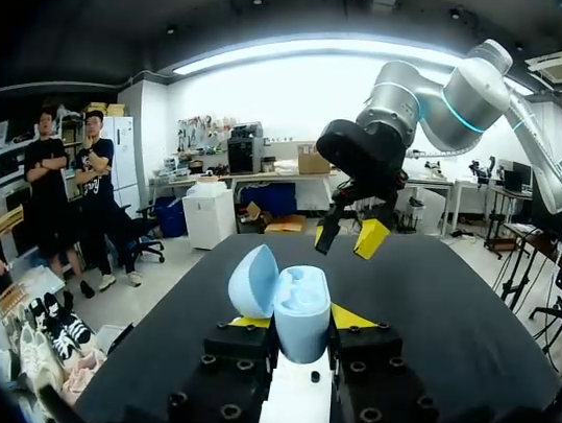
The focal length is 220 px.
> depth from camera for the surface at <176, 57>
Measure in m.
From the lens, the surface at <176, 57> is about 2.52 m away.
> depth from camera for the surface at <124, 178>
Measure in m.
From the lens, the surface at <124, 178> is about 2.66 m away.
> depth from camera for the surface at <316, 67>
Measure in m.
From the lens, the surface at <316, 67> is about 2.65 m away.
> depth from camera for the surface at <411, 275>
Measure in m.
From the lens, the surface at <411, 275> is about 0.40 m away.
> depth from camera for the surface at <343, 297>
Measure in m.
From the lens, the surface at <343, 297> is about 0.37 m away.
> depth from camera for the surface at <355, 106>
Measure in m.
From the lens, the surface at <355, 106> is about 2.66 m away.
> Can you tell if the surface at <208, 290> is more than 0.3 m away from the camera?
yes
